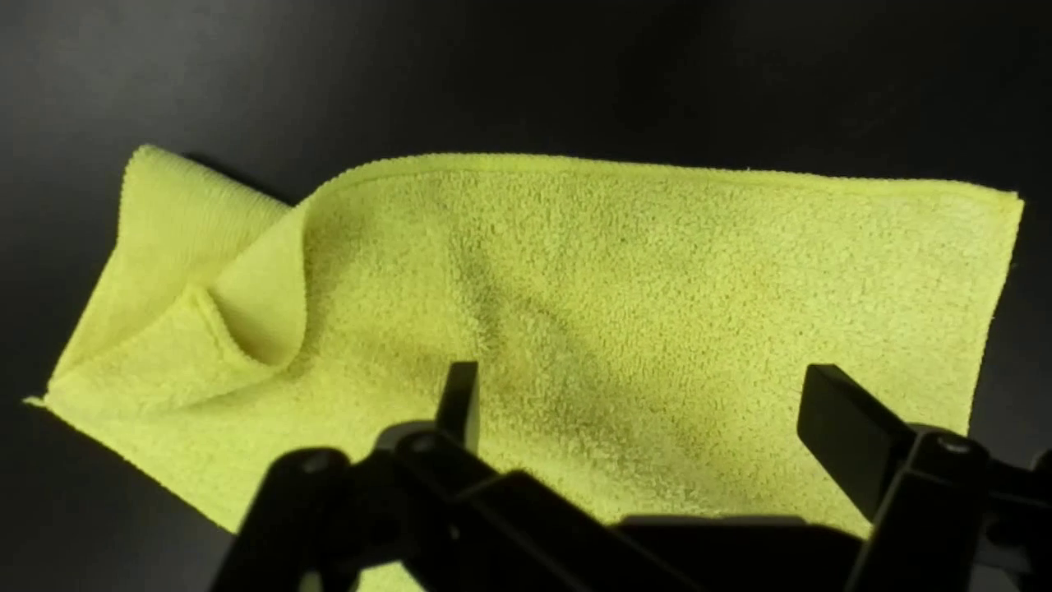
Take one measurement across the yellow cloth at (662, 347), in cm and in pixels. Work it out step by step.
Physical size ~ 34.5 cm
Edge pixels: (73, 335), (980, 355)
Size in pixels = sqrt((980 - 73)**2 + (355 - 335)**2) = 907 px
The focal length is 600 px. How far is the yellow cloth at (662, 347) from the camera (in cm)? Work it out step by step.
Distance = focal length * physical size / size in pixels = 600 * 34.5 / 907 = 22.8 cm
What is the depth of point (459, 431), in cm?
12.6
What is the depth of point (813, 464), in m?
0.235
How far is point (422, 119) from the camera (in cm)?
22.3
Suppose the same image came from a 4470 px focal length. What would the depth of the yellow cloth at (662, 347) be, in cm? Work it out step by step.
Distance = focal length * physical size / size in pixels = 4470 * 34.5 / 907 = 170.0 cm
